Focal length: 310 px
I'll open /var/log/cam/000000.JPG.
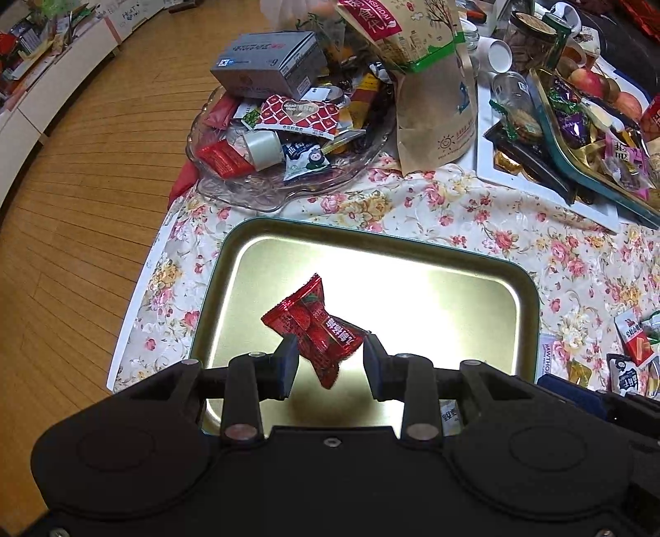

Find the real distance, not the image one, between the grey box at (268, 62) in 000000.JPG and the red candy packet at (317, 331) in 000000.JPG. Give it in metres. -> I get 0.283 meters.
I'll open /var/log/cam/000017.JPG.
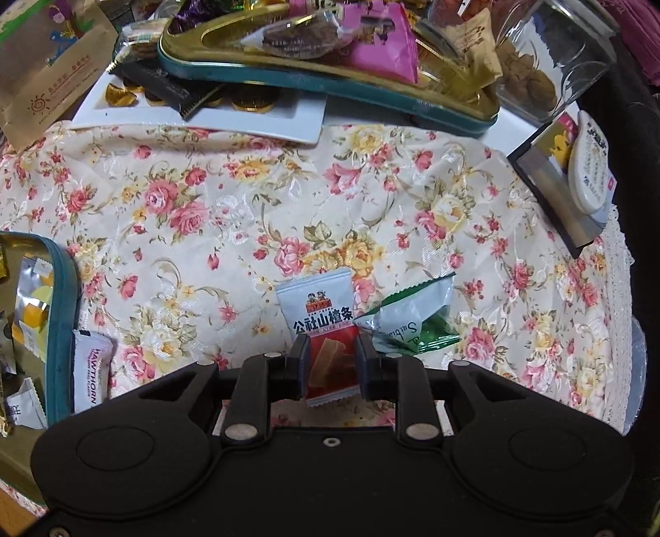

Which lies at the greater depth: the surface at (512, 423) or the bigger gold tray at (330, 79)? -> I think the bigger gold tray at (330, 79).
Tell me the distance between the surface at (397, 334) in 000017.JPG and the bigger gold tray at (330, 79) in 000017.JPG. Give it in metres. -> Just about 0.177 meters.
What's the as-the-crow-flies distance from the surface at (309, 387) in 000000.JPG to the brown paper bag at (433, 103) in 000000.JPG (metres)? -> Somewhere around 0.299 meters.
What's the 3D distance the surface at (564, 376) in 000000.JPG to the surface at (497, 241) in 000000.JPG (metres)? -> 0.168 meters or so.
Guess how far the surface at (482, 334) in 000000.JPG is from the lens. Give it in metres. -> Around 0.264 meters.
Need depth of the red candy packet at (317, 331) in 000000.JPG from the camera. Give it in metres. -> The red candy packet at (317, 331) in 000000.JPG sits about 0.249 meters away.
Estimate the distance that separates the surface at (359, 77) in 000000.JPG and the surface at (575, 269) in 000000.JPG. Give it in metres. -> It comes to 0.381 meters.
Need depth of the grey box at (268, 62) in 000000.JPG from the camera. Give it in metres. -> Around 0.276 meters.
